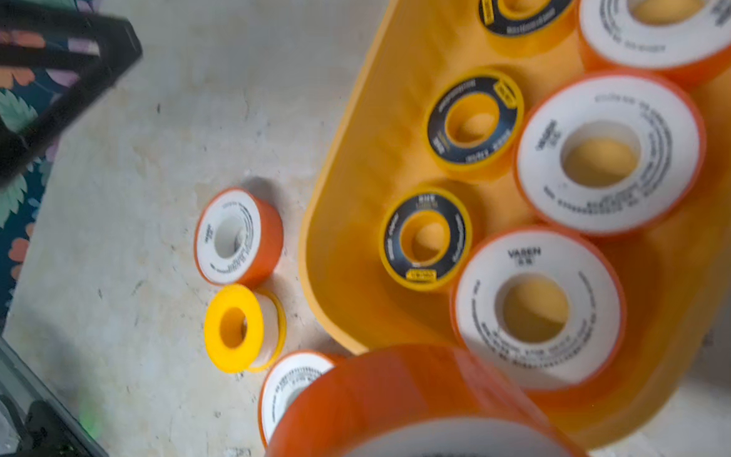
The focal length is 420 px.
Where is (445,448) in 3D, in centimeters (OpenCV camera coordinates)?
(1.3, 3.5, 7.2)

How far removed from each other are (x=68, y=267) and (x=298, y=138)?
320 millimetres

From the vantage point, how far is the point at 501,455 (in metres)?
0.075

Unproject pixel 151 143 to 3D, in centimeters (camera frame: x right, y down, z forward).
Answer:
(-21.4, -7.9, 39.7)

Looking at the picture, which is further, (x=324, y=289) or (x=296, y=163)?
(x=296, y=163)

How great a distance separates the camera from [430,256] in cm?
24.4

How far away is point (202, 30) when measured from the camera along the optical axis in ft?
1.296

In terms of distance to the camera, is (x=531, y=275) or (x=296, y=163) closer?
(x=531, y=275)

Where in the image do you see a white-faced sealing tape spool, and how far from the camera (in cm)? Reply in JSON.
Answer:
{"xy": [435, 407], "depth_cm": 7.4}

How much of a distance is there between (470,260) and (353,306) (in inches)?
2.41

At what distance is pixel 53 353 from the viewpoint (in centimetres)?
40.6

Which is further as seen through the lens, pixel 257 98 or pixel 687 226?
pixel 257 98

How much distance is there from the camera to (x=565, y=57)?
24.2 cm

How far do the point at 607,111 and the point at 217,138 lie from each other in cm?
27.7

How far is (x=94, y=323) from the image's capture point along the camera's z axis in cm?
38.2

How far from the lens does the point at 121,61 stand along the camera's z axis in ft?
0.501

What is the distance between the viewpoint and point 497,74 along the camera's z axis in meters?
0.235

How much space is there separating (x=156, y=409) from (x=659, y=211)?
349 mm
